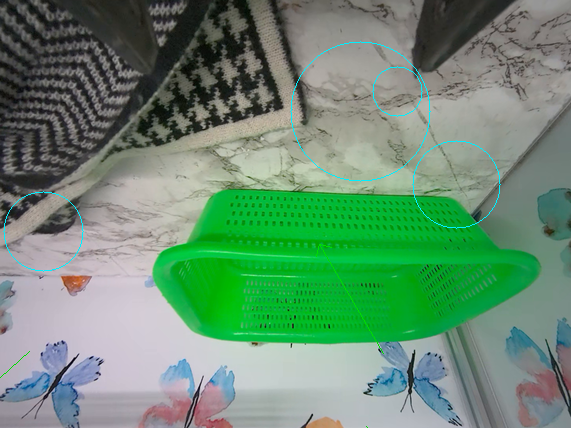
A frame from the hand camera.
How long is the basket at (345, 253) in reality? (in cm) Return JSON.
{"estimate_cm": 34.4}
